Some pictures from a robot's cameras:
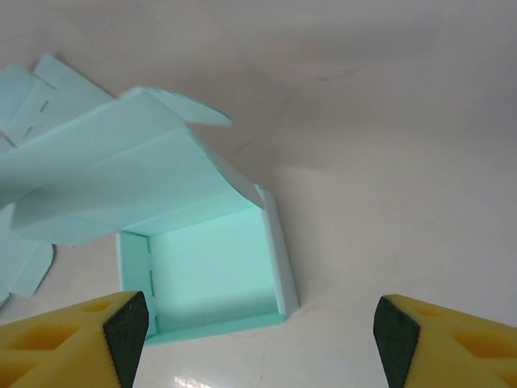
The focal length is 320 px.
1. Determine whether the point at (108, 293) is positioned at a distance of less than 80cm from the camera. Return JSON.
{"value": true}
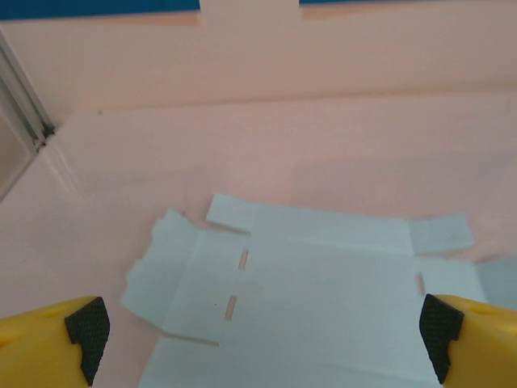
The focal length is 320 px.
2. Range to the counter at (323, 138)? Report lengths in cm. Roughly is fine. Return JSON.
{"value_cm": 41}
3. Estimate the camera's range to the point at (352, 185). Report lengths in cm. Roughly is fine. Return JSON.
{"value_cm": 34}
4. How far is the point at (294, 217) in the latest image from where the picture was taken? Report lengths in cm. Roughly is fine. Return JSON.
{"value_cm": 31}
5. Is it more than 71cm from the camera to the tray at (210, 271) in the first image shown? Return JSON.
{"value": false}
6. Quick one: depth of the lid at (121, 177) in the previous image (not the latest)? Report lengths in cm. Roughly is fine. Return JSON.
{"value_cm": 21}
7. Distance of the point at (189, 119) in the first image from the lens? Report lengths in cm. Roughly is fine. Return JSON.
{"value_cm": 17}
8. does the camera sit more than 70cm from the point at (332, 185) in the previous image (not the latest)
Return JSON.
{"value": false}
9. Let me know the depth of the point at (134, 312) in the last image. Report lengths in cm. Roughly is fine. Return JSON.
{"value_cm": 23}
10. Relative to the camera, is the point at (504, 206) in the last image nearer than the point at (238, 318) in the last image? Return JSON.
{"value": false}
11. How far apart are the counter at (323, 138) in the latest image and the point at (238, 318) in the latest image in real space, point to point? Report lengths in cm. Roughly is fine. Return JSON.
{"value_cm": 25}
